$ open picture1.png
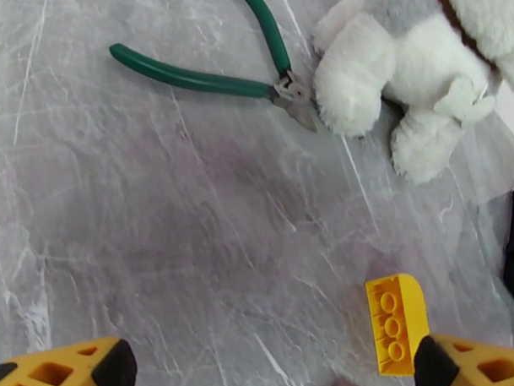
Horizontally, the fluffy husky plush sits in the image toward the right.
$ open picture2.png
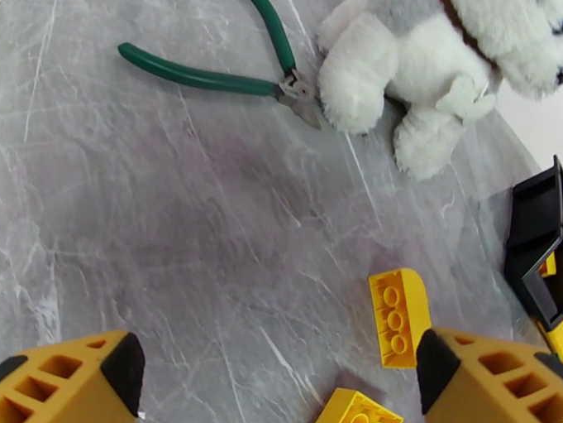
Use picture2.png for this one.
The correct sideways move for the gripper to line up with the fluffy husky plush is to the right.
